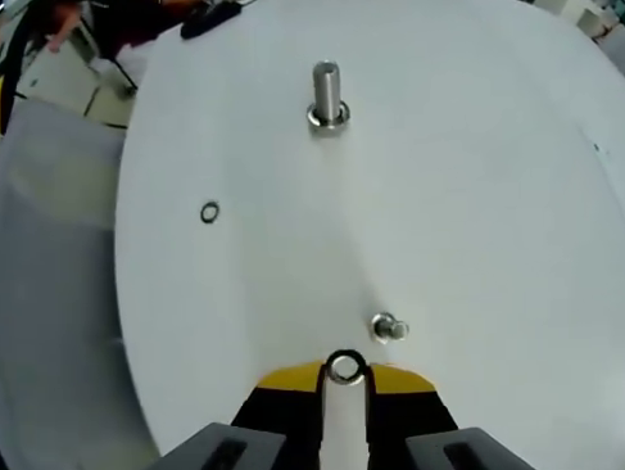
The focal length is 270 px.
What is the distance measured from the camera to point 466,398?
14.8 centimetres

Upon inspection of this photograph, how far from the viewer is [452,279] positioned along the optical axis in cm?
17.7

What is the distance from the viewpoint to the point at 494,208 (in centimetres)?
19.0

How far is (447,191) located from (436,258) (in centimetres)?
5.7

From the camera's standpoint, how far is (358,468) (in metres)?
0.141

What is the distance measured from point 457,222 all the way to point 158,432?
1.002ft

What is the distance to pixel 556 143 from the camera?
0.205 metres

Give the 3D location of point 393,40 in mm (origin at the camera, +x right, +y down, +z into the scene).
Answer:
(95, -247, 269)

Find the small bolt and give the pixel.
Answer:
(388,325)

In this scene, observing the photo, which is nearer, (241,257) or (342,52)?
(241,257)

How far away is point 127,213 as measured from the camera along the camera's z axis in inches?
8.92

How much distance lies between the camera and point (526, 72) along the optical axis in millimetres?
245

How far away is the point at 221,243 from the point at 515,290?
0.770ft

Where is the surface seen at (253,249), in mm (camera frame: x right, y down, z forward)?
(-44, 11, 200)

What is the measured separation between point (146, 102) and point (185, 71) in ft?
0.212

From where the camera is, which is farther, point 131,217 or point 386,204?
point 131,217

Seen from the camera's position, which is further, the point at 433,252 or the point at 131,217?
the point at 131,217

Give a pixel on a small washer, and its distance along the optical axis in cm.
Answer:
[345, 367], 11.5 cm

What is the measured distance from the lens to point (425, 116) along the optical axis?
0.736 ft
